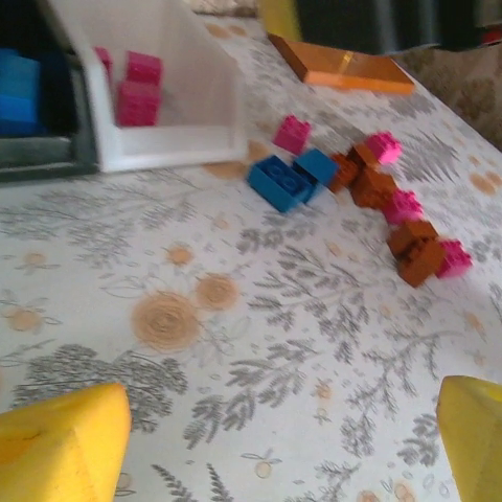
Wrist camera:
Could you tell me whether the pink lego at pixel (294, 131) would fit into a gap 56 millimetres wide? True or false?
true

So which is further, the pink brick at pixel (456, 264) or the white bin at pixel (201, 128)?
the pink brick

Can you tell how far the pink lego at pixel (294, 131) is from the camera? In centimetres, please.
41.4 centimetres

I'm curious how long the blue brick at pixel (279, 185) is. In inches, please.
2.1 inches

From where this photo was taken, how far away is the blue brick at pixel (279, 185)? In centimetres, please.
34.6 centimetres

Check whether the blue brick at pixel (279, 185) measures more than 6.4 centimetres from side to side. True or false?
false

